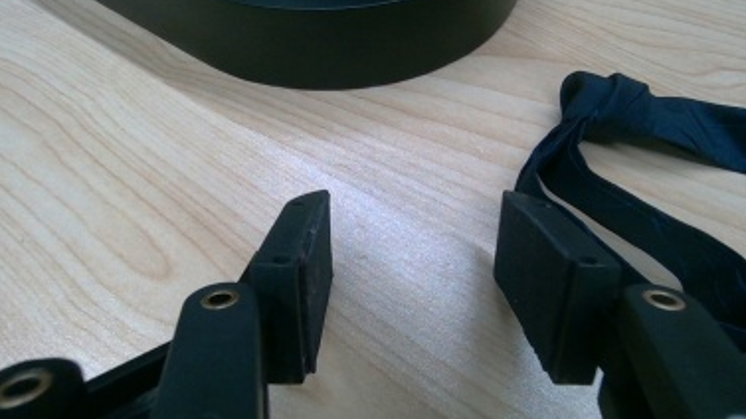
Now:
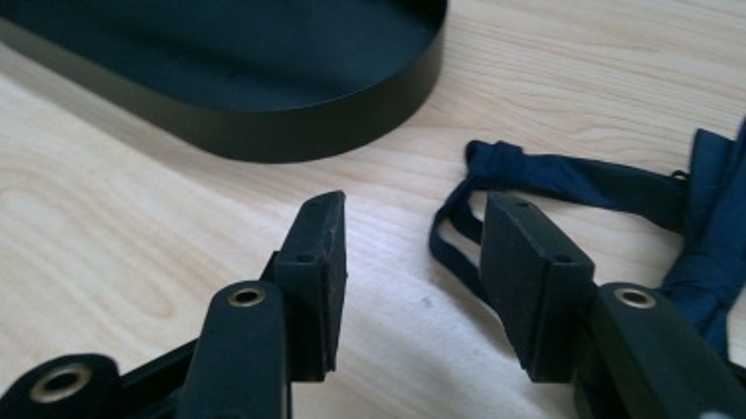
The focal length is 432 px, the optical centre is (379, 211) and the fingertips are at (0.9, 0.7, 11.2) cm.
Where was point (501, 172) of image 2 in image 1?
[618, 116]
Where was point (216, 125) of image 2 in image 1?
[229, 28]
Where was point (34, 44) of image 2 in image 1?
out of view
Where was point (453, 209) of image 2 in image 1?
[547, 163]
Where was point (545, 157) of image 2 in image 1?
[675, 99]
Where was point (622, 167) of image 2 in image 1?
out of view
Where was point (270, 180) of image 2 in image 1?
[302, 110]
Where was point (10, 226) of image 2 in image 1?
out of view
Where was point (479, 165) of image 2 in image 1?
[588, 103]
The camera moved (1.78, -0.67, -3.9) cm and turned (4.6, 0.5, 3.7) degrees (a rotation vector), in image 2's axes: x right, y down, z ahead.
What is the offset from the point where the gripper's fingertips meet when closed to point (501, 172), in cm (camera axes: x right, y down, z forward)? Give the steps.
Match in image 1: (618, 116)
Lens distortion: small
Without the rotation = (618, 116) rotated by (-4.6, -0.5, -3.7) degrees = (604, 137)
Parallax in x = 604 - 501 = 103 px
Pixels from centre = 604 - 379 = 225 px
Depth = (focal length * move right - pixels from centre * move ahead) / parallax = (432 * 1.78 - 225 * (-3.9)) / 103 = (768.96 - (-877.5)) / 103 = 1646.46 / 103 = 16.0 cm
Right of the camera = (x - centre x) * depth / focal length = (501 - 379) * 16.0 / 432 = 4.5 cm
Down from the camera = (y - centre y) * depth / focal length = (172 - 211) * 16.0 / 432 = -1.4 cm
Offset = (right, down, depth) - fingertips = (4.5, -1.4, 16.0) - (0.9, 0.7, 11.2) = (3.6, -2.1, 4.8) cm
Between the fingers? no
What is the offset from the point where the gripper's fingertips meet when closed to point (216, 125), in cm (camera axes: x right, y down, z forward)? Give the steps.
Match in image 1: (229, 28)
Lens distortion: small
Without the rotation = (229, 28) rotated by (-4.6, -0.5, -3.7) degrees = (219, 77)
Parallax in y = 77 - 125 = -48 px
Pixels from centre = 77 - 211 = -134 px
Depth = (focal length * move down - pixels from centre * move ahead) / parallax = (432 * (-0.67) - (-134) * (-3.9)) / (-48) = (-289.44 - 522.6) / (-48) = -812.04 / (-48) = 16.9 cm
Right of the camera = (x - centre x) * depth / focal length = (216 - 379) * 16.9 / 432 = -6.4 cm
Down from the camera = (y - centre y) * depth / focal length = (125 - 211) * 16.9 / 432 = -3.4 cm
Offset = (right, down, depth) - fingertips = (-6.4, -3.4, 16.9) - (0.9, 0.7, 11.2) = (-7.3, -4.1, 5.7) cm
Between the fingers? no
